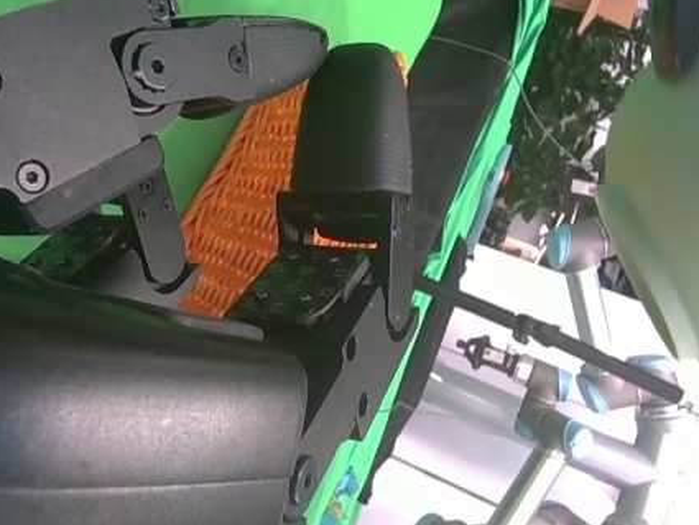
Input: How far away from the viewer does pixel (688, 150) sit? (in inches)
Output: 9.9
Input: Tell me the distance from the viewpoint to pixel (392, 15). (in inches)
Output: 25.2
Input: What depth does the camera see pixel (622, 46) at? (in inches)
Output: 156.6
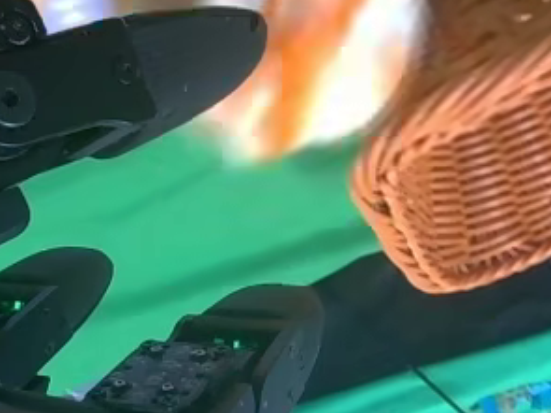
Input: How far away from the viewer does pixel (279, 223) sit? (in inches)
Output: 16.4
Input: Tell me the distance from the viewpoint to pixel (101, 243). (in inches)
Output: 14.3
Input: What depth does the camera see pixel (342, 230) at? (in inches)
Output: 18.1
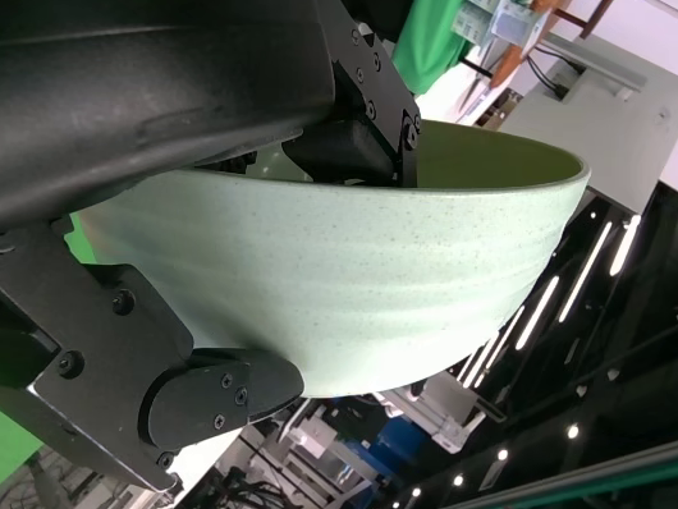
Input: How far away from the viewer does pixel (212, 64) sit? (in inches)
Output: 2.6
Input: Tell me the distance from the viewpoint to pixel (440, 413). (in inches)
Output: 99.8
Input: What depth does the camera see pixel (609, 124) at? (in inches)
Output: 44.4
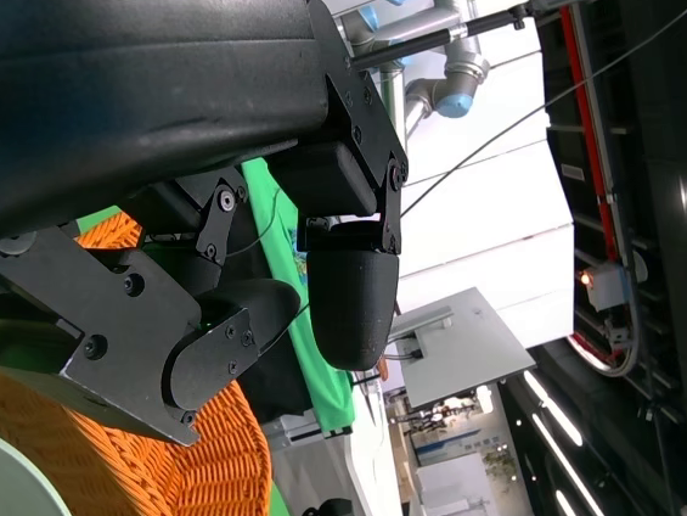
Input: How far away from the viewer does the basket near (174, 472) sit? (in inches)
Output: 17.2
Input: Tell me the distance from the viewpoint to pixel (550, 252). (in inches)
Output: 80.3
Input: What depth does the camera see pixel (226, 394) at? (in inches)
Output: 18.0
